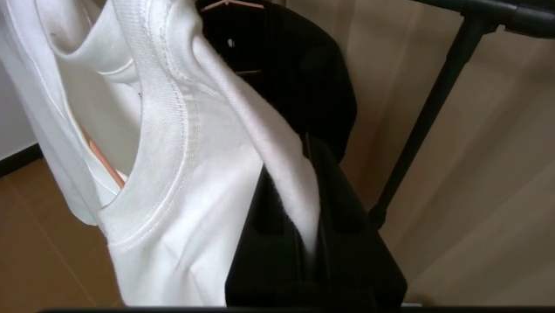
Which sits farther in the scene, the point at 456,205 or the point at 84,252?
the point at 84,252

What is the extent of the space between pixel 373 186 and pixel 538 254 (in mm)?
414

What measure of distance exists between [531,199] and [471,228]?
0.177 m

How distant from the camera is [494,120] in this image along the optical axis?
1.768 feet

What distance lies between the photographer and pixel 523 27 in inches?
9.37

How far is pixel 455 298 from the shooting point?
0.951 m

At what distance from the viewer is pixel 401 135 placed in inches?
27.57

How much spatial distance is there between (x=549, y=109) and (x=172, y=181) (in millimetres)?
615

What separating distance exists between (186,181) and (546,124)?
2.037 ft

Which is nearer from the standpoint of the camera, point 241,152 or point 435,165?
point 241,152

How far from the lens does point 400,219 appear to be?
89.7cm

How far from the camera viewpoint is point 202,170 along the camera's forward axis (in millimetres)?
148

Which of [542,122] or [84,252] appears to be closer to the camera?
[542,122]

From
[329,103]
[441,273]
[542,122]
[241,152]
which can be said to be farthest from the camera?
[441,273]

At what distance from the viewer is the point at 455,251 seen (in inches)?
32.13

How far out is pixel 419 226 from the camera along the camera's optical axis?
858mm

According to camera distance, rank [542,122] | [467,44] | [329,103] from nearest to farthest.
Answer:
1. [467,44]
2. [542,122]
3. [329,103]

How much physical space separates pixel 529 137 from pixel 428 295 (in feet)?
2.543

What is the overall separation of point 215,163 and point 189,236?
0.046 m

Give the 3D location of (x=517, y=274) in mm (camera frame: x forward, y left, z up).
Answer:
(714, -619, -303)

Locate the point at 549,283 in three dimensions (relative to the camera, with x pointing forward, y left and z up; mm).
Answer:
(672, -657, -308)

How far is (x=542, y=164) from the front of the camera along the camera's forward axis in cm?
52.5

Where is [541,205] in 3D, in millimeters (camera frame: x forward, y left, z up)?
(571, -543, -100)
